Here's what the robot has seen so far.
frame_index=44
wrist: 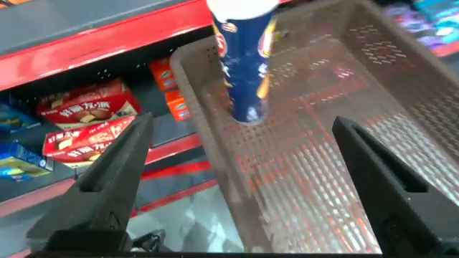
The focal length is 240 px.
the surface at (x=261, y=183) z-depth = 37 centimetres
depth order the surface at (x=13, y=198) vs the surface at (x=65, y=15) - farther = the surface at (x=13, y=198)
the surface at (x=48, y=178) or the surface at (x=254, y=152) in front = the surface at (x=254, y=152)
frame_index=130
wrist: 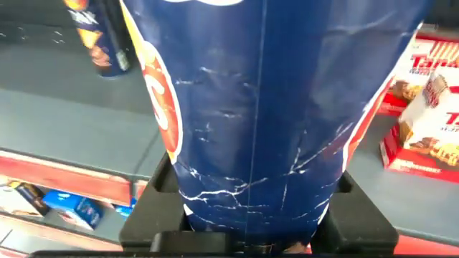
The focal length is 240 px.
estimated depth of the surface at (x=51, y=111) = 41 centimetres
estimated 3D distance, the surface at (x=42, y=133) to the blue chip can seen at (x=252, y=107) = 45 centimetres
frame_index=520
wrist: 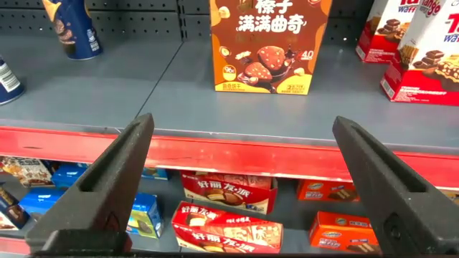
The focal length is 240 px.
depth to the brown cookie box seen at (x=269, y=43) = 29 centimetres
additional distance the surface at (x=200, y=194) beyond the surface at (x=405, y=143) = 37 centimetres
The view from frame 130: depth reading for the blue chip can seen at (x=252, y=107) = 5 centimetres
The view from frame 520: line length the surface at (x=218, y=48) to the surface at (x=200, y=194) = 45 centimetres
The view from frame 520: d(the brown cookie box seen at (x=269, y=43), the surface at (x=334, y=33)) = 26 centimetres
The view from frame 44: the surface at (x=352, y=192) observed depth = 36 centimetres
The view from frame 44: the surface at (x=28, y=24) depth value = 33 centimetres
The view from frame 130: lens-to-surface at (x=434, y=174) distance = 32 centimetres
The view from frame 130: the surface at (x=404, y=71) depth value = 35 centimetres
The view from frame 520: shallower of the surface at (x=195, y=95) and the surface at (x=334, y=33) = the surface at (x=195, y=95)
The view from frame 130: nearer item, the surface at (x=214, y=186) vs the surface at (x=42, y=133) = the surface at (x=214, y=186)
